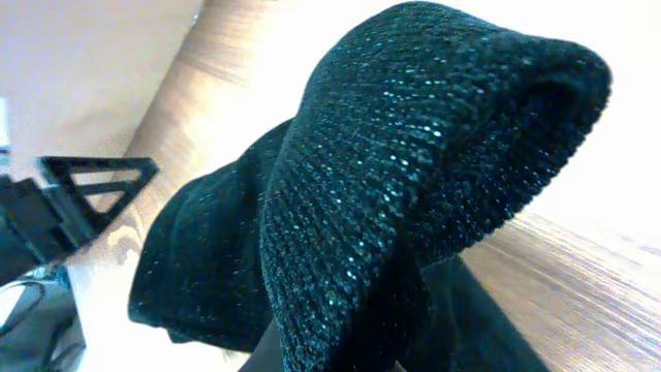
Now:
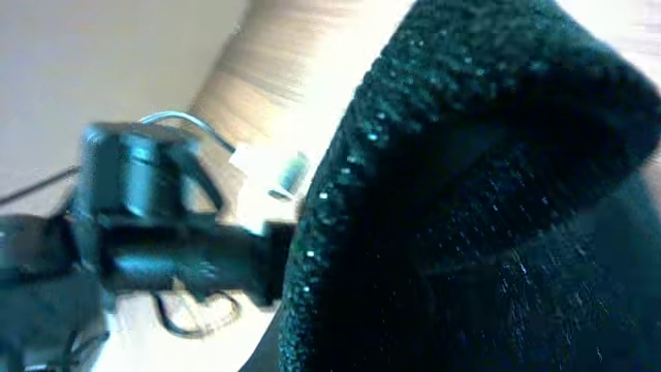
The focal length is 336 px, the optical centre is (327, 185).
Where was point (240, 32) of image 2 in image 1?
[197, 21]
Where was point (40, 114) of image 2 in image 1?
out of view
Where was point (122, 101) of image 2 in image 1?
[76, 96]
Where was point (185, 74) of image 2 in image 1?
[143, 67]
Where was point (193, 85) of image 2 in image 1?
[153, 78]
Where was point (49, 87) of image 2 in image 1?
out of view
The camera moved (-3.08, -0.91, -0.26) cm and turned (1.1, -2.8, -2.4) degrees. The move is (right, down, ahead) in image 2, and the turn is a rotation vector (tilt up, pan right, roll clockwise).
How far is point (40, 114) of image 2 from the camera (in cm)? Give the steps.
In image 1: out of view, so can't triangulate
Depth by eye: about 56.5 cm
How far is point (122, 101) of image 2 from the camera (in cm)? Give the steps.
In image 1: (76, 96)
Lens distortion: small
Corrected for the turn = (76, 96) rotated by (-1.1, 2.8, 2.4) degrees = (105, 96)
Disparity in x = 105 - 122 = -17 px
Pixels from centre = 105 - 327 = -222 px
Depth = (focal length * move right - pixels from centre * move ahead) / disparity = (336 * (-3.08) - (-222) * (-0.26)) / (-17) = (-1034.88 - 57.72) / (-17) = -1092.6 / (-17) = 64.3 cm
